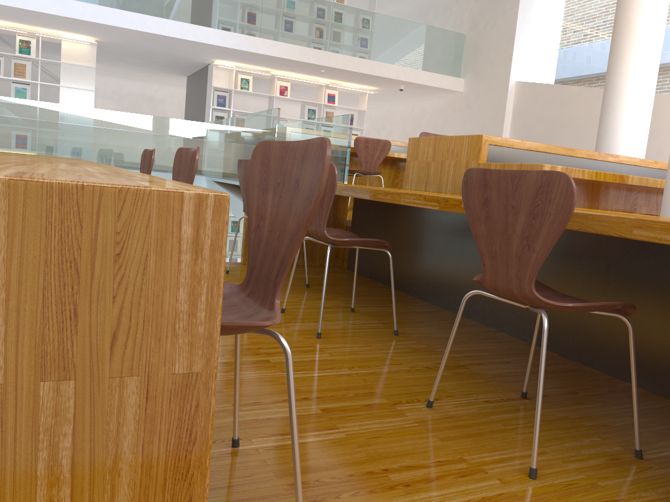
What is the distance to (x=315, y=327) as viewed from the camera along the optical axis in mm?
2450

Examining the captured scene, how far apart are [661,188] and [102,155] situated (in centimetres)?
319

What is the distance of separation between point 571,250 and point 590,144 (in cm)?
609

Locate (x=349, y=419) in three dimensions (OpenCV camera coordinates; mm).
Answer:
(37, 448, 1538)

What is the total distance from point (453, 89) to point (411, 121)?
5.88 ft

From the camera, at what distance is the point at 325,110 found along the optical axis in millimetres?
10364

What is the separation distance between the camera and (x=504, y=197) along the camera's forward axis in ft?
4.66

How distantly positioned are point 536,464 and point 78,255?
1.27m

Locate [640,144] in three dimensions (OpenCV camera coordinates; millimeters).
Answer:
(2751, -956, 5219)

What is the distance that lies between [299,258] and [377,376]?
2.27m

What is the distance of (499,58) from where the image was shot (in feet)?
30.2

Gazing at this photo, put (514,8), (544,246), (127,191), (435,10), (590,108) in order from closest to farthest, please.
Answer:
(127,191) → (544,246) → (590,108) → (514,8) → (435,10)

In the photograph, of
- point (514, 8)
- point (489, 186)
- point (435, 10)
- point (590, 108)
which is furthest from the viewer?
point (435, 10)

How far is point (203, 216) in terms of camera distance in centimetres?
47

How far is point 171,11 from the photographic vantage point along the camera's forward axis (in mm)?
7922

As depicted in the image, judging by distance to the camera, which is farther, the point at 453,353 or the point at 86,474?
the point at 453,353

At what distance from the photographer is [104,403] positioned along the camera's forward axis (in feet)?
1.51

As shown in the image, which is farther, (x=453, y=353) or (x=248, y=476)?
(x=453, y=353)

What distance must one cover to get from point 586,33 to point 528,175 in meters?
8.00

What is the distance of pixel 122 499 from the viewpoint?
0.48 meters

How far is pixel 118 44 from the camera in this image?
8720mm

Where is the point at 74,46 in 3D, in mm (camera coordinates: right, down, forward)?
(-3798, -2979, 8453)

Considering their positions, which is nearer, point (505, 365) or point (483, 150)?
point (505, 365)
